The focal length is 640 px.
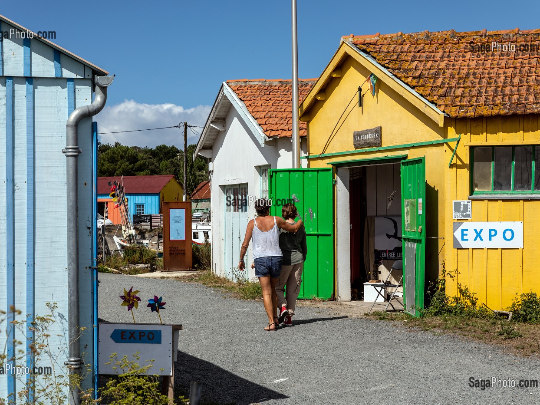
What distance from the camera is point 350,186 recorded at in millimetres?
13403

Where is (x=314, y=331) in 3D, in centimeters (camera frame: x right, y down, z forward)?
(62, 181, 903)

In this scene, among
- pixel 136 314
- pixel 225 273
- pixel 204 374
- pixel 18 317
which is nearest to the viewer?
pixel 18 317

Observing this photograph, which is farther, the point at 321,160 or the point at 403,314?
the point at 321,160

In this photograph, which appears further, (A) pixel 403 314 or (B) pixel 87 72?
(A) pixel 403 314

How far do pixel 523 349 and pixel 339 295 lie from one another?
15.4ft

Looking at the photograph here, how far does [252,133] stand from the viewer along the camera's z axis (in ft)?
48.2

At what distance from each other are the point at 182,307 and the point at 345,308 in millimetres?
2936

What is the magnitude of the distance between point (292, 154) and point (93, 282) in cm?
782

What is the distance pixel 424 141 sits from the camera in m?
10.1

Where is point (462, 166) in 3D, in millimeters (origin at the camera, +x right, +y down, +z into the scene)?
(2854, -533, 9585)

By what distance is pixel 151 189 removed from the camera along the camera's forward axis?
5198cm

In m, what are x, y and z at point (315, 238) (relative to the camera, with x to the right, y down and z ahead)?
(0.84, 0.66, 11.91)

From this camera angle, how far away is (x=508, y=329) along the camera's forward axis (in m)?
8.42

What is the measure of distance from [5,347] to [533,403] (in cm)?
433

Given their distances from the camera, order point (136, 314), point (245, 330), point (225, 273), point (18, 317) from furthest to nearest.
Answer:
point (225, 273) → point (136, 314) → point (245, 330) → point (18, 317)

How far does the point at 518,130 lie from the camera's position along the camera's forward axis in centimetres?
937

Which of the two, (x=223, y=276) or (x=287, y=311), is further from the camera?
(x=223, y=276)

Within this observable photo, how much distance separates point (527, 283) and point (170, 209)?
38.6 ft

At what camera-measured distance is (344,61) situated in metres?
12.0

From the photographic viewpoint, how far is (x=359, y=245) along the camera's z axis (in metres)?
13.5

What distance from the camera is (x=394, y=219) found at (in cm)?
1310

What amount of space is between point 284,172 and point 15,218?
23.8ft
